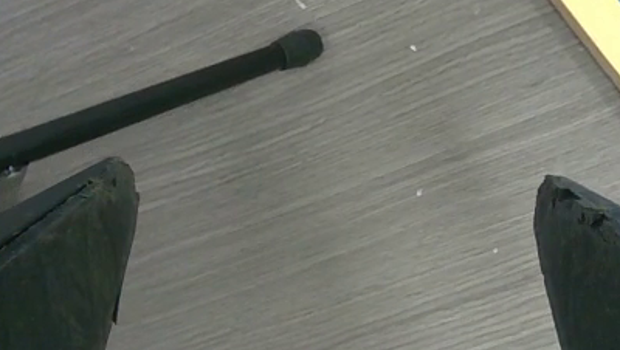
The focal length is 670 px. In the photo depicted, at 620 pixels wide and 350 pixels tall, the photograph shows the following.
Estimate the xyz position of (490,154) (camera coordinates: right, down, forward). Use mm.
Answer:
(89, -10, 324)

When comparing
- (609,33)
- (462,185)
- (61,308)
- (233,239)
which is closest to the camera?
(61,308)

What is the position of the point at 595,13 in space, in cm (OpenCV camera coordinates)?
(13.4, -7.6, 30.0)

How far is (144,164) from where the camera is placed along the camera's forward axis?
1.238ft

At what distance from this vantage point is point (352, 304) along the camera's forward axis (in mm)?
343

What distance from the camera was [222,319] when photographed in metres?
0.362

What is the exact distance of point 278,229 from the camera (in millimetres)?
354

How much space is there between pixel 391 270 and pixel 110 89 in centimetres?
18.7

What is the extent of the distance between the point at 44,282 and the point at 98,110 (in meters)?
0.174

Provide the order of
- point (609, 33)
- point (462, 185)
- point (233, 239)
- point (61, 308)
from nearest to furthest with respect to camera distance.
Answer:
point (61, 308), point (609, 33), point (462, 185), point (233, 239)

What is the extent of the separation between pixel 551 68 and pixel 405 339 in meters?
0.150

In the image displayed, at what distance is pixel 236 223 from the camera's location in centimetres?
36.1

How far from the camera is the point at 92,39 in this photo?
38.8cm

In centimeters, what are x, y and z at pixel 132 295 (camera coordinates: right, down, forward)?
(-9.5, 6.4, 37.8)

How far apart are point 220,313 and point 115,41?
164 millimetres

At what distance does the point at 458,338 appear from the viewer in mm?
327

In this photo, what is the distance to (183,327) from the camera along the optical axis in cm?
36.8

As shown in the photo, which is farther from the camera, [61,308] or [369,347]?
[369,347]

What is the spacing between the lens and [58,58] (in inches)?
15.54

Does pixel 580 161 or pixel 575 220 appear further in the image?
pixel 580 161

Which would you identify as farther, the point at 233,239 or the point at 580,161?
the point at 233,239

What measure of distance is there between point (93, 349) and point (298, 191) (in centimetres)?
22.4

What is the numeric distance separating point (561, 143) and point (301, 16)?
14.8cm
